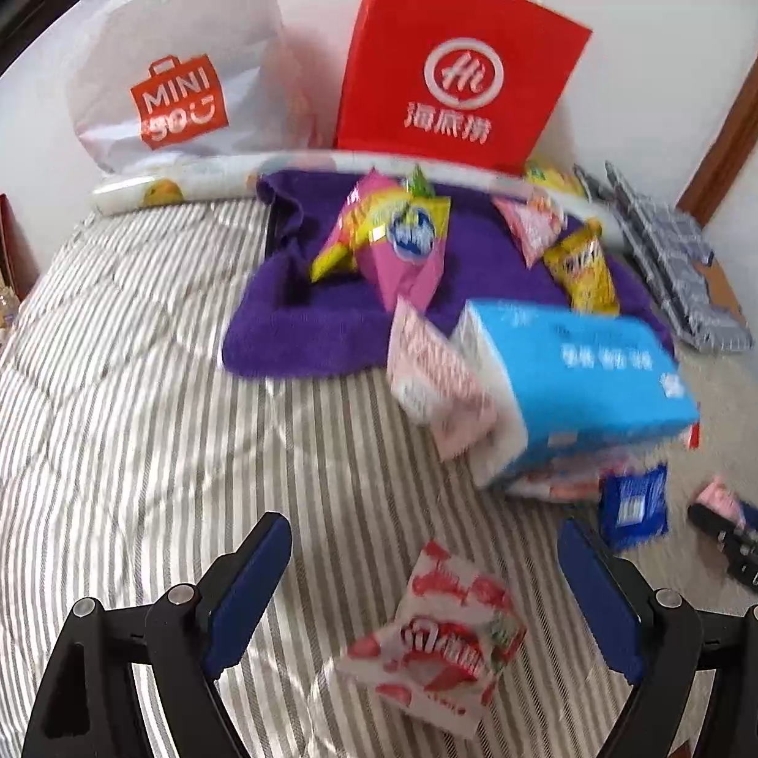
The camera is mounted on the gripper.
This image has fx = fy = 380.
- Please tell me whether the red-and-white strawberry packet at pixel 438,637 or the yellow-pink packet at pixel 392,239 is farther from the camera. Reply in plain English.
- Out of the red-and-white strawberry packet at pixel 438,637 and the yellow-pink packet at pixel 392,239, the one further from the camera is the yellow-pink packet.
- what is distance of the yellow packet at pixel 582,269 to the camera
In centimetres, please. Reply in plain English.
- Along the camera's viewing axis, the yellow packet at pixel 582,269 is 28.4 cm out.
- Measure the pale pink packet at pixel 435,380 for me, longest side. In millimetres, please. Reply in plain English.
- From one end to the other, the pale pink packet at pixel 435,380 is roughly 73 mm.
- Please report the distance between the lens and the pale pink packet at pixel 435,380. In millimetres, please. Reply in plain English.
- From the lens, the pale pink packet at pixel 435,380 is about 177 mm away.
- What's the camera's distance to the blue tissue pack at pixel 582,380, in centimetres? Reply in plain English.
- The blue tissue pack at pixel 582,380 lies at roughly 17.7 cm from the camera.
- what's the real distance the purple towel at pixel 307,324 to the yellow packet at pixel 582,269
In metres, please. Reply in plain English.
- Measured point to point, the purple towel at pixel 307,324 and the yellow packet at pixel 582,269 are 0.232 m apart.
